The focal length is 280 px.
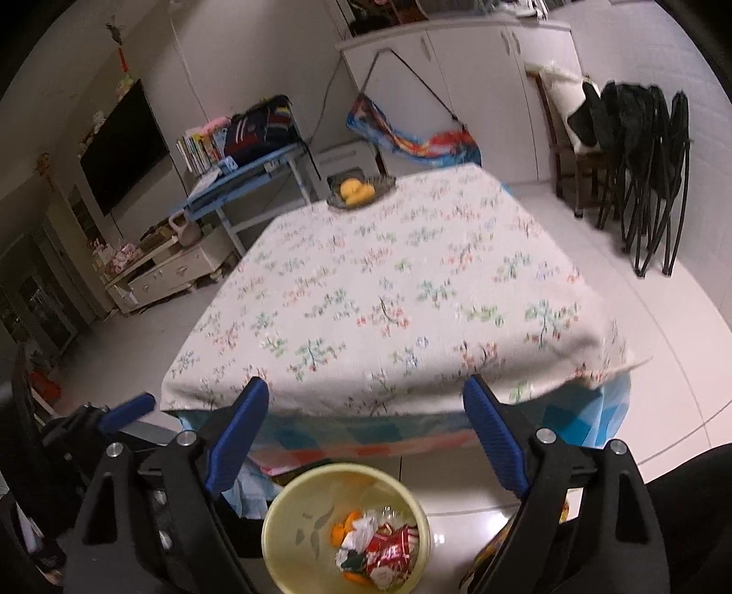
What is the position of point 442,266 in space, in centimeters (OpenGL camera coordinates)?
(8.0, 4.3, -28.6)

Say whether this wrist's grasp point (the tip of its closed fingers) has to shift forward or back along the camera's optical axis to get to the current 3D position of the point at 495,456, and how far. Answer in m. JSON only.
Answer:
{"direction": "back", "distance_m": 0.053}

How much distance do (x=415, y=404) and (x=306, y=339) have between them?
0.389 ft

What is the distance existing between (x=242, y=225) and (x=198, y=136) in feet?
2.171

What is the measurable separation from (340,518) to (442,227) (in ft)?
1.689

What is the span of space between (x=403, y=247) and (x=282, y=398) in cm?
22.7

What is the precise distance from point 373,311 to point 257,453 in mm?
300

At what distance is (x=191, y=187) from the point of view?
1.598 metres

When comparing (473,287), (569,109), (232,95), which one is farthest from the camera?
(232,95)

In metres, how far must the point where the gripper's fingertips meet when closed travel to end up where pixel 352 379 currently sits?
0.092

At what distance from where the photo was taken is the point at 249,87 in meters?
1.167

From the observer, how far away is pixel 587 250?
808mm

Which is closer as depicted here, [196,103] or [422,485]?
[422,485]

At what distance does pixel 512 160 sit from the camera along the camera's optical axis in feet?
3.703

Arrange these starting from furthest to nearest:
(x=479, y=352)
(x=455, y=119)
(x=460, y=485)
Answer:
(x=455, y=119) > (x=460, y=485) > (x=479, y=352)

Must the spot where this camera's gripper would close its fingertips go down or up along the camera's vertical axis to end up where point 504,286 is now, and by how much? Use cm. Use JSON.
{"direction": "up", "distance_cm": 5.4}

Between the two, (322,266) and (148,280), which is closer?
(322,266)

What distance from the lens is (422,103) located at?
1.013 meters

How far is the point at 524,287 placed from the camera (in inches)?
8.51

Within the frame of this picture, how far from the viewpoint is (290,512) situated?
312 mm

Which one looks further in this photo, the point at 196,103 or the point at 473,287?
the point at 196,103

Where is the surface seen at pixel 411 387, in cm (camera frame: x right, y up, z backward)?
(3.5, -6.2, -21.0)

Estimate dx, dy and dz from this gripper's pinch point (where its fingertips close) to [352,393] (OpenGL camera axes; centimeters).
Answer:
(-1.2, -3.4, -9.3)

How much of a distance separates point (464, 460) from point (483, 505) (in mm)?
110

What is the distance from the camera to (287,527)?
29.9cm

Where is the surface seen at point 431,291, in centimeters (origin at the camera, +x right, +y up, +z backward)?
(6.2, 1.4, -25.9)

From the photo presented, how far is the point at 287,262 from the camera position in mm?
429
